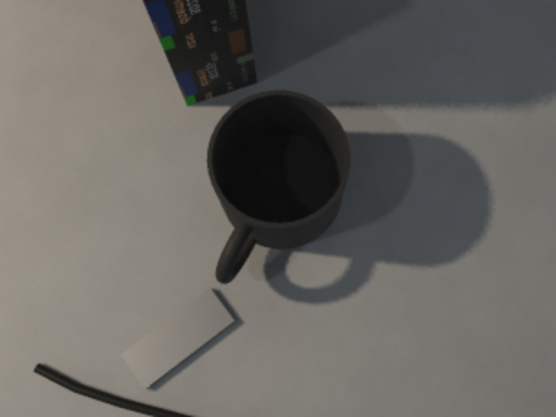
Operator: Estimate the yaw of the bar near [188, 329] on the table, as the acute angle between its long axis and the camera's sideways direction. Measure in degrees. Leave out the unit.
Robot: 37
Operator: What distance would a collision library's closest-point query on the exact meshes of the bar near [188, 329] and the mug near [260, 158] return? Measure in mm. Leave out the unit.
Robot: 22
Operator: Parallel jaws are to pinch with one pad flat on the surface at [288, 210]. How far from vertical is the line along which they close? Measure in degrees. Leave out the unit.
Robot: 0
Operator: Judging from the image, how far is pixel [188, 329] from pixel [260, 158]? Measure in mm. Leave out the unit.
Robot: 126
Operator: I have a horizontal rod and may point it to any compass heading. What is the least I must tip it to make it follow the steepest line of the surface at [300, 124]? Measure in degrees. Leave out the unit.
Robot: 90
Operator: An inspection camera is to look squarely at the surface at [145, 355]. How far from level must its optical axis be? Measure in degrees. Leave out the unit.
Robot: 90
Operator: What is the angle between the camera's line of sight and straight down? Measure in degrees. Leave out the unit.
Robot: 12
